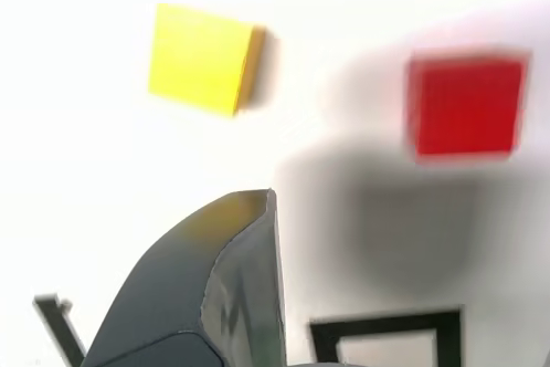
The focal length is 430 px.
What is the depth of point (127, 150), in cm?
24.7
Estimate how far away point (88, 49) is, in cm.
22.4
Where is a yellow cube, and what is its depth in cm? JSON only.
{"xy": [204, 59], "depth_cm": 18.1}
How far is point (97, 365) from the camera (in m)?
0.071
